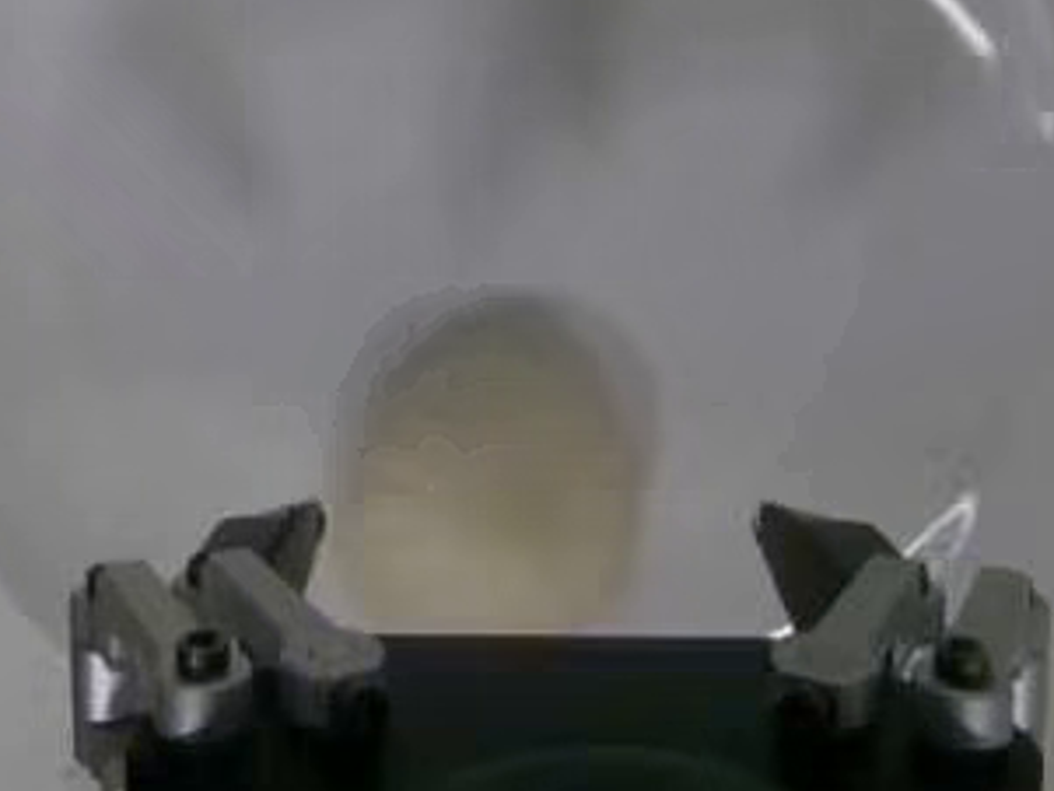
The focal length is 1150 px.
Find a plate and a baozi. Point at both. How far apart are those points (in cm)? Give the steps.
Plate: at (477, 134), depth ≈ 31.4 cm
Baozi: at (484, 456), depth ≈ 31.3 cm
Difference in the image plane ≈ 8.8 cm
Depth difference = 31.4 - 31.3 = 0.1 cm
Total distance = √(difference in the image plane² + depth difference²) = √(8.8² + 0.1²) = 8.8 cm
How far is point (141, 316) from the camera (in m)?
0.30
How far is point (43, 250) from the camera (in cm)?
29.4
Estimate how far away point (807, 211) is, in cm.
32.8
